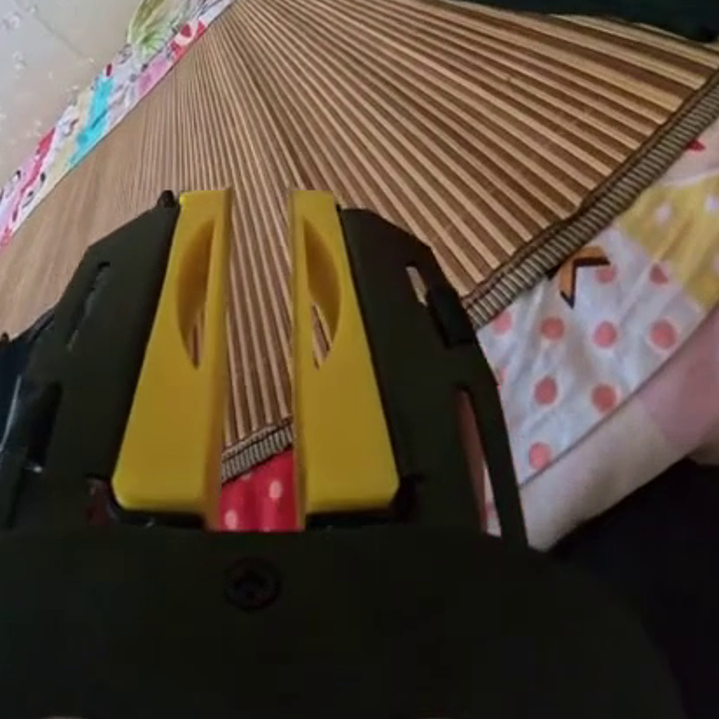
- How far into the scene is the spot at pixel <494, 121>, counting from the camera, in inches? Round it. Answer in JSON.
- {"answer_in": 11}
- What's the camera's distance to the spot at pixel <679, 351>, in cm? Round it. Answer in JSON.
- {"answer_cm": 18}
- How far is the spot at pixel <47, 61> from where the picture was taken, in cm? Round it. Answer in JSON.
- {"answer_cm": 146}
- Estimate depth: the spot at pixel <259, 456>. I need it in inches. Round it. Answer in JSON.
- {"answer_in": 11}
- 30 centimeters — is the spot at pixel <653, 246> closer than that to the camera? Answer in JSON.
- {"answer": true}
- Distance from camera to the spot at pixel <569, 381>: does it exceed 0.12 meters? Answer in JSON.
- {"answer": true}
